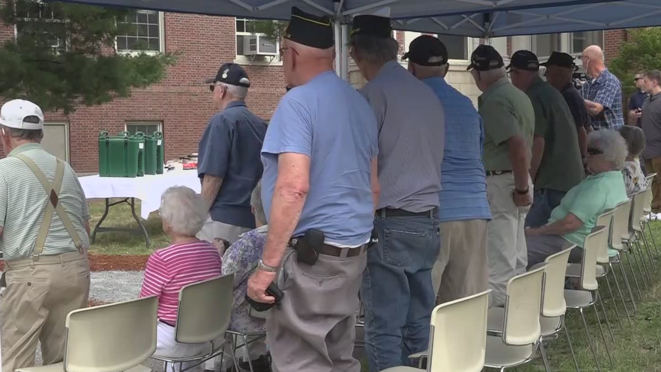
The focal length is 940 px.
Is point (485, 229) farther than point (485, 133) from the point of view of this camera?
No

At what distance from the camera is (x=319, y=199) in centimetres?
373

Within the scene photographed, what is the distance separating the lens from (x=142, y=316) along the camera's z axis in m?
4.14

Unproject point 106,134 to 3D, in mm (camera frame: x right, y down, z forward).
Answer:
(-2804, -641, 11702)

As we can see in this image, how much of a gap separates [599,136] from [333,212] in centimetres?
360

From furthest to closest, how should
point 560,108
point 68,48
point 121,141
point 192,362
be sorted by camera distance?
point 68,48
point 121,141
point 560,108
point 192,362

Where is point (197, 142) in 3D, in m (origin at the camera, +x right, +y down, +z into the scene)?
(-3.59, -1.18, 25.25)

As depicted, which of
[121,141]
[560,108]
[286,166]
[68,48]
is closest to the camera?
[286,166]

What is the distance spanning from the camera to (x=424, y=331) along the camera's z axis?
14.7 ft

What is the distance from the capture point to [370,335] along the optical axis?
4206 millimetres

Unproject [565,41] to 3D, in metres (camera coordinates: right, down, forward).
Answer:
(7.19, -4.41, 28.95)

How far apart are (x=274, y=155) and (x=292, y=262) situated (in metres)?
0.43

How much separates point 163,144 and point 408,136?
8.84 metres

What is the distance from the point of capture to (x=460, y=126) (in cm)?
484

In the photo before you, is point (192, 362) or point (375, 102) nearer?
point (375, 102)

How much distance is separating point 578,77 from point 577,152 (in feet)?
8.96

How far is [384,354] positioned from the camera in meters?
4.21

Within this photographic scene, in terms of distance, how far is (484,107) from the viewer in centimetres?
601

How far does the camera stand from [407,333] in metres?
4.51

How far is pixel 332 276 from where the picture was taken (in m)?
3.74

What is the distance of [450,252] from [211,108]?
21808mm

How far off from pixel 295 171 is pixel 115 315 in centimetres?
108

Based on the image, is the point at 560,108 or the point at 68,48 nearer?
the point at 560,108
